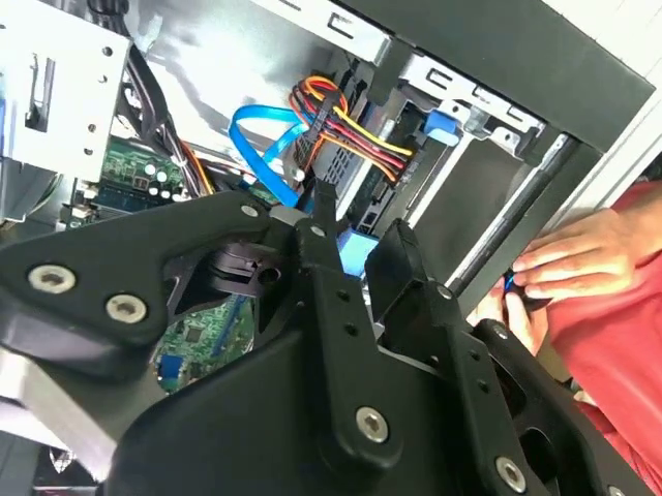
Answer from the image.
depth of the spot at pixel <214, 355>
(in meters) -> About 0.453 meters.
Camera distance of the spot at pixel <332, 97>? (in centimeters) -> About 18.7 centimeters.
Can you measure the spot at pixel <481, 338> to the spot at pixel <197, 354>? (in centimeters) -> About 39.7 centimeters.
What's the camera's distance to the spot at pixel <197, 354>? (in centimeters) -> About 45.2 centimeters.
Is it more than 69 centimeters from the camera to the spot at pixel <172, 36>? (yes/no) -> No.
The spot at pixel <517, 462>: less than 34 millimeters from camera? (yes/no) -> No.
